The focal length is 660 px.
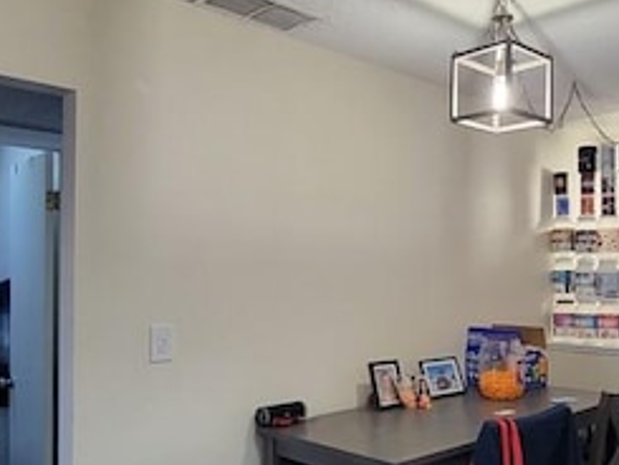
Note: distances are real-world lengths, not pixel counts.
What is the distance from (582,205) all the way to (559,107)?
2.05 ft

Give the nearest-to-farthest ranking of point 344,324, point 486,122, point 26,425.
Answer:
1. point 486,122
2. point 344,324
3. point 26,425

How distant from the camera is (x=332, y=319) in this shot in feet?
9.27

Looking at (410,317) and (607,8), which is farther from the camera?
(410,317)

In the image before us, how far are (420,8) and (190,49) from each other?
0.82 m

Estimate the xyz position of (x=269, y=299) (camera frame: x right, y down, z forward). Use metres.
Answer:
(-0.13, 0.27, 2.64)

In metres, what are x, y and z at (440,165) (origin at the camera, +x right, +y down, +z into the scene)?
(0.68, -0.34, 3.30)

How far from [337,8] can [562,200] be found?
2.06 m

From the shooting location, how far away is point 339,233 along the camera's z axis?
9.42 ft

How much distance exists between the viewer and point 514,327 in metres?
3.50

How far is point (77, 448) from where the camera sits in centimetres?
220

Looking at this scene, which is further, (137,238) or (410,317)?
(410,317)

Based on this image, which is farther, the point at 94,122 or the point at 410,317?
the point at 410,317

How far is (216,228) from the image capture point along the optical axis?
8.26ft

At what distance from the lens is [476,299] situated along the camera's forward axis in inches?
135

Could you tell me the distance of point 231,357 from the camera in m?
2.53

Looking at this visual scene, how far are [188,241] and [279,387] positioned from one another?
2.21 feet

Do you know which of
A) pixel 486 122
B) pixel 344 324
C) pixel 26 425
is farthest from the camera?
pixel 26 425

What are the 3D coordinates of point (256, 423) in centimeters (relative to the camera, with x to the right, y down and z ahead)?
(-18, 72, 256)

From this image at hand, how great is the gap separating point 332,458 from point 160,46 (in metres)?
1.51

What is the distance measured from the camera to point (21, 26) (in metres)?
2.19

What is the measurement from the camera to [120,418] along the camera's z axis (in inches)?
89.4

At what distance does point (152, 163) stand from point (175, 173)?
8cm
